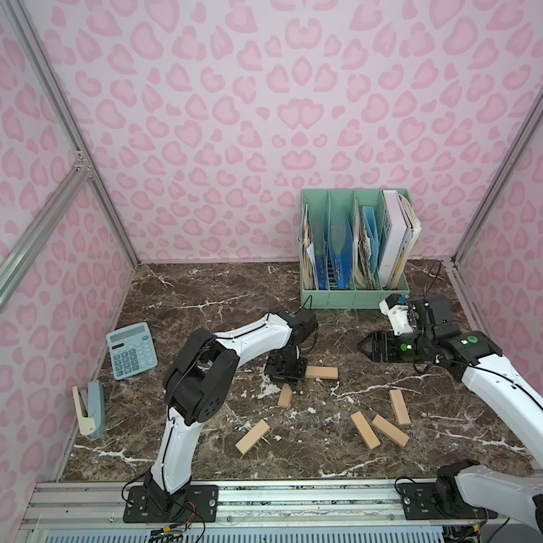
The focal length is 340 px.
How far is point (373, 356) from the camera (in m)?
0.713
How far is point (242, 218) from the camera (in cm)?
114.2
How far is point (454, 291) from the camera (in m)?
1.161
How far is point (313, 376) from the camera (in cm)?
94.5
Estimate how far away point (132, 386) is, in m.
0.940
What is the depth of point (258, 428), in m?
0.851
